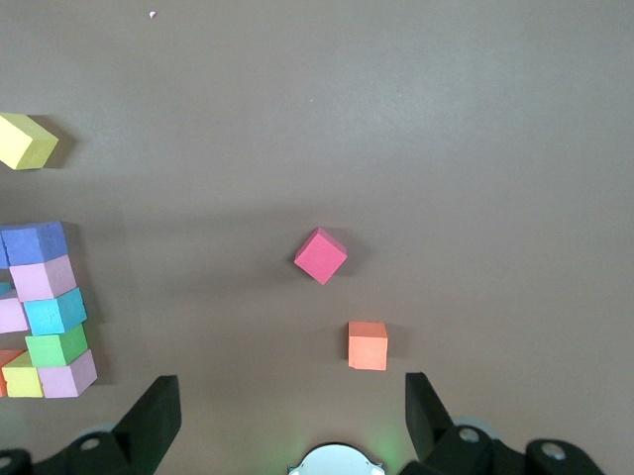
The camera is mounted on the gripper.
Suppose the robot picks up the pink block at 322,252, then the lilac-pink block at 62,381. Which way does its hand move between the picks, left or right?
left
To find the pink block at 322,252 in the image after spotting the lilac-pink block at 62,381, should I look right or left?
right
